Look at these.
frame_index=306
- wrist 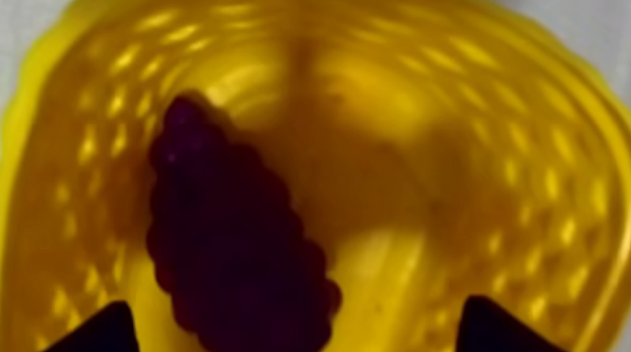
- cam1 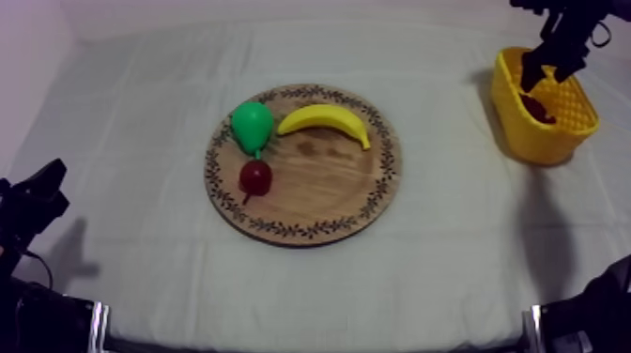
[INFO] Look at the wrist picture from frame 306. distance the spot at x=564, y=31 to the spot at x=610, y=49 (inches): 1.2
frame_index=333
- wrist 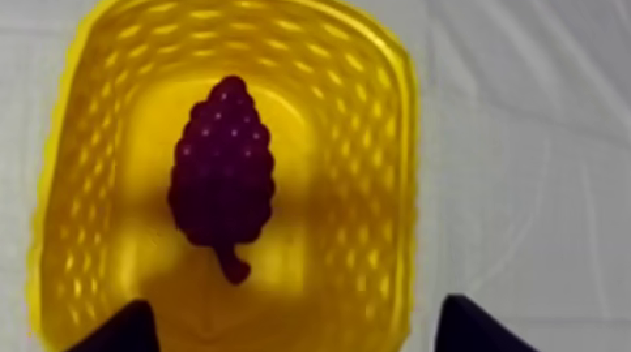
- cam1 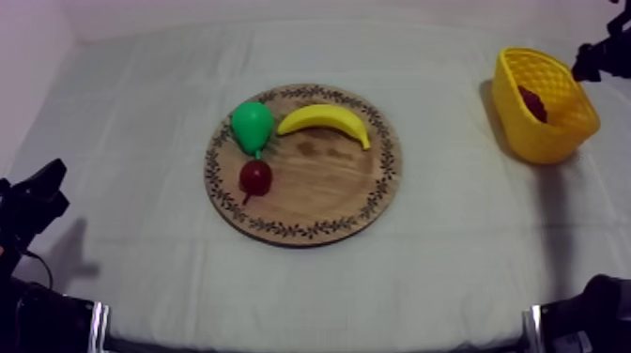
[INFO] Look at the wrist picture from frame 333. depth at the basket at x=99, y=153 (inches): 9.9
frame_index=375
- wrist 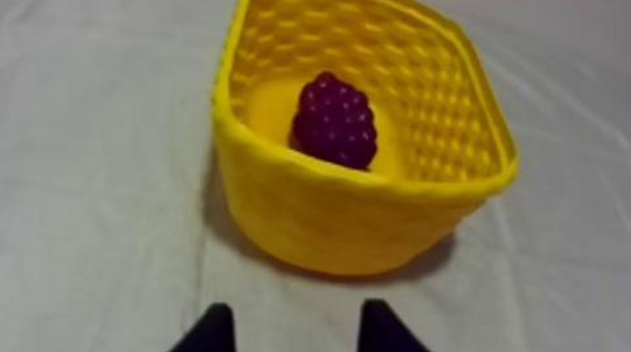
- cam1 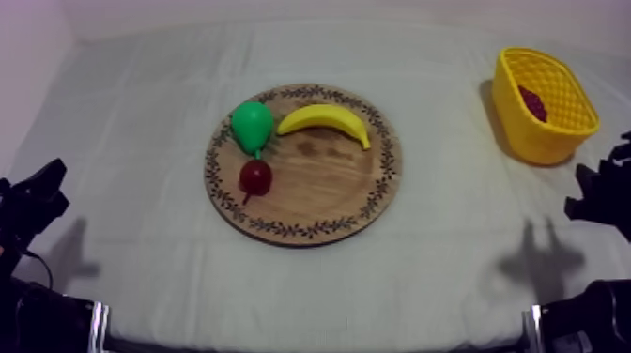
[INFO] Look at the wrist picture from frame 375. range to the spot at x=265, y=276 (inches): 12.0
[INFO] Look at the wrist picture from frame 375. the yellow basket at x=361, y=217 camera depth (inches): 9.9
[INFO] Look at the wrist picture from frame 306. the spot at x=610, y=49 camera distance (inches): 8.5
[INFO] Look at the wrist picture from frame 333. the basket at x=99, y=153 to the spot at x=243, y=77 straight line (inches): 4.4
